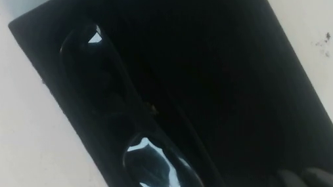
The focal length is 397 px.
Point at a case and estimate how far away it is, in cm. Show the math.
Position in the image: (235, 61)
Edge pixels: (82, 142), (284, 34)
Span in pixels = √((284 - 82)² + (142 - 34)²) = 229 px
Physical span ≈ 13.7 cm
Depth = focal length × physical span / span in pixels = 397 × 13.7 / 229 = 23.8 cm
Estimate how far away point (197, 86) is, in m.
0.239
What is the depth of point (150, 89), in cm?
24.1
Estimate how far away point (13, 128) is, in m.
0.274
